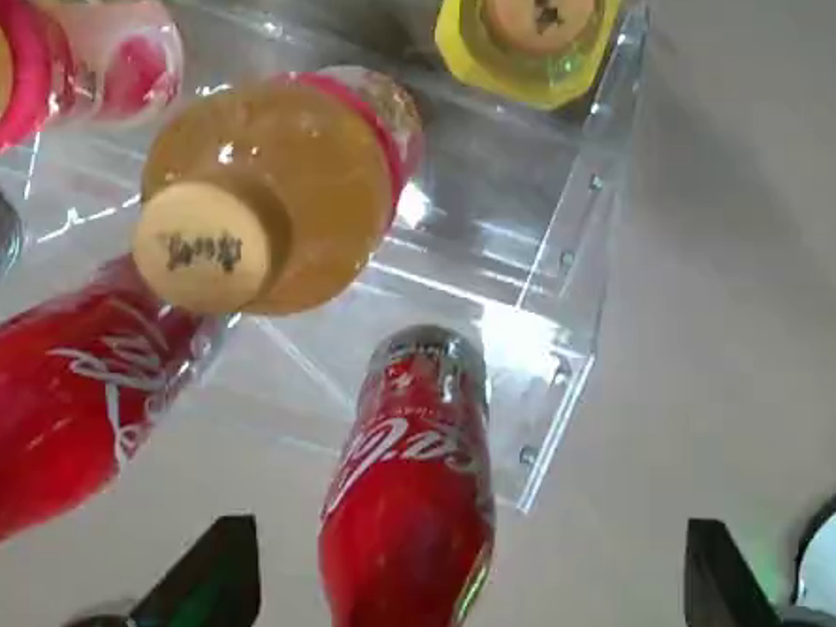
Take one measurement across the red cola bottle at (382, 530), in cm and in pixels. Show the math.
True size: about 4.8 cm
Opposite edges: (321, 530), (494, 530)
Size in the image = 494 - 321 = 173 px
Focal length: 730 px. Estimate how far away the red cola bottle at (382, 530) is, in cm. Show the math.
Depth = focal length * true size / size in the image = 730 * 4.8 / 173 = 20.3 cm
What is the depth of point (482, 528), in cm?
20.6
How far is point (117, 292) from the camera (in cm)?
22.9
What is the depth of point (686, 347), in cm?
48.6
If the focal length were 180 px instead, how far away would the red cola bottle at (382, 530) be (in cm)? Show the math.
Depth = focal length * true size / size in the image = 180 * 4.8 / 173 = 5.0 cm
